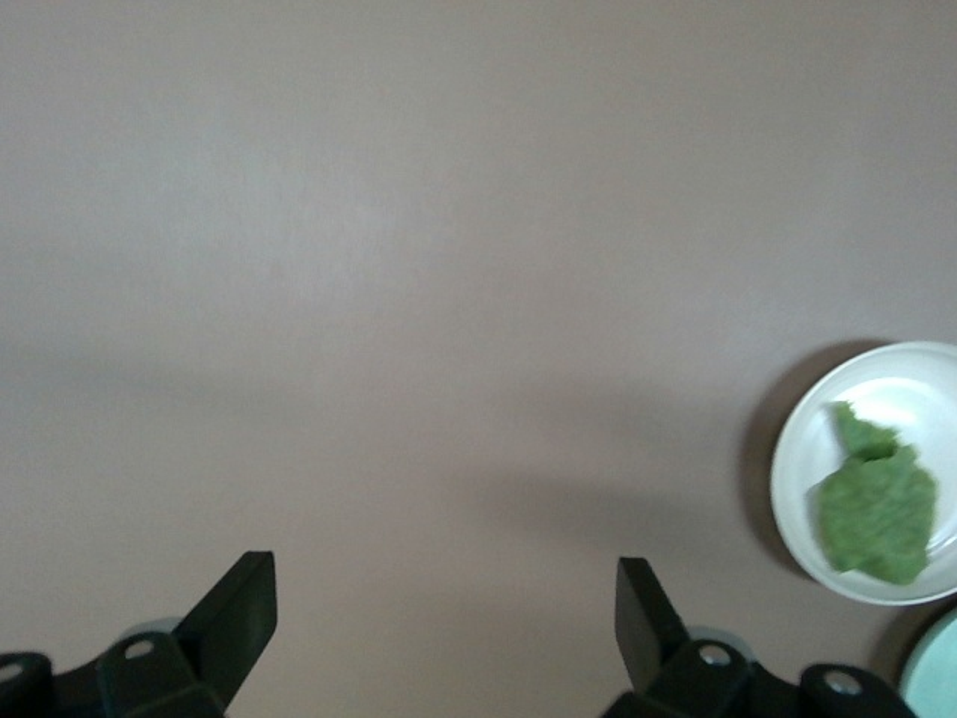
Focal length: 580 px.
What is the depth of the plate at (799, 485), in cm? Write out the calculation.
Physical span ~ 18.9 cm
Edges: (863, 353), (863, 602)
Apparent span = 602 - 353 = 249 px
Depth = focal length * physical span / apparent span = 580 * 18.9 / 249 = 44.0 cm
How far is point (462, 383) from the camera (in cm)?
43.5
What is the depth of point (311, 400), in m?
0.434
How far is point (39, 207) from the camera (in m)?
0.415
